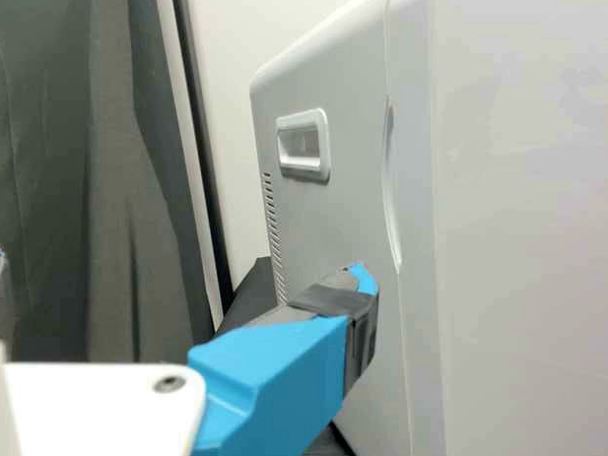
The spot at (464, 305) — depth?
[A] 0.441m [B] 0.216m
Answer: [B] 0.216m
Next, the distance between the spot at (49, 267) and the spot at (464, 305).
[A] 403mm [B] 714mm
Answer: [B] 714mm
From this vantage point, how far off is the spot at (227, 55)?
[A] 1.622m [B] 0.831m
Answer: [B] 0.831m
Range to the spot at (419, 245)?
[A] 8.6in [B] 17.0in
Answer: [A] 8.6in
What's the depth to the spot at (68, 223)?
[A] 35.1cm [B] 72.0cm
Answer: [B] 72.0cm
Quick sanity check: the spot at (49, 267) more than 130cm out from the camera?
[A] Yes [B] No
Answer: [B] No
